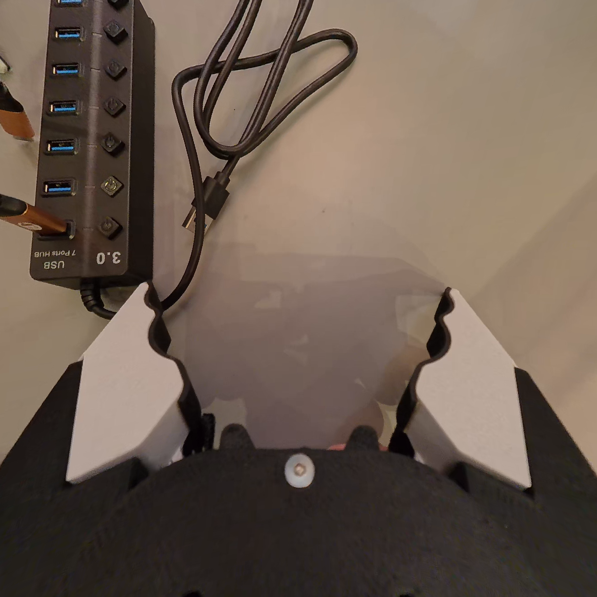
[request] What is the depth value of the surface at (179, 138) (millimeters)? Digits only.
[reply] 152
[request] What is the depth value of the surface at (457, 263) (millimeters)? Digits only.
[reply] 143
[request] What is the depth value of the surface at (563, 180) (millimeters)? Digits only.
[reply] 150
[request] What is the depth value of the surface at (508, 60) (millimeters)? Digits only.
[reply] 161
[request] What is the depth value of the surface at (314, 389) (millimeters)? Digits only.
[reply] 133
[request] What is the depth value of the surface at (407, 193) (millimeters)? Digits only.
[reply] 149
